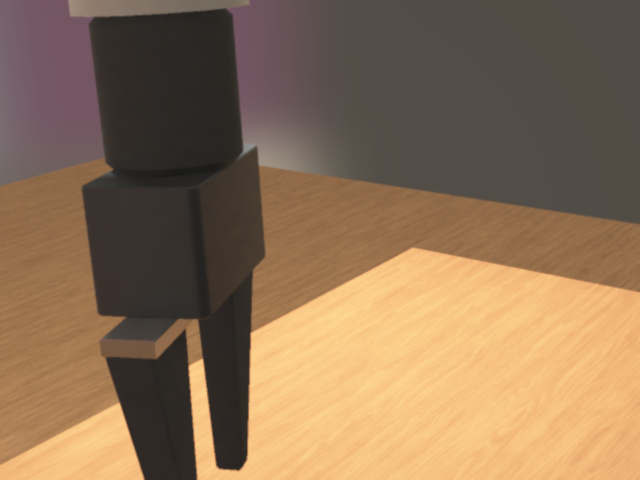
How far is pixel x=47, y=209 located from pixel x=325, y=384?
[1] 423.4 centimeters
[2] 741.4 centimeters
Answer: 1
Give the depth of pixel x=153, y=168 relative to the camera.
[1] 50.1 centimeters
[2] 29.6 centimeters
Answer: 2
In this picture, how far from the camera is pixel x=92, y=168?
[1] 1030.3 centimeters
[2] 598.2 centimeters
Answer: 2
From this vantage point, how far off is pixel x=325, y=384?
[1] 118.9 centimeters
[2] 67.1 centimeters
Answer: 1
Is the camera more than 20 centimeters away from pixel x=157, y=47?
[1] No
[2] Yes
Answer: 2
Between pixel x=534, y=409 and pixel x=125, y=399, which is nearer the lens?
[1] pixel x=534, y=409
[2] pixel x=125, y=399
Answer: 2
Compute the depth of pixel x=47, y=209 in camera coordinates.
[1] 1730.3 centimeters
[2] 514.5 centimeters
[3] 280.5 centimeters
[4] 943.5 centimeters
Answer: 2
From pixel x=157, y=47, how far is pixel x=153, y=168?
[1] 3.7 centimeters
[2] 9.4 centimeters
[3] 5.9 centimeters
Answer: 1
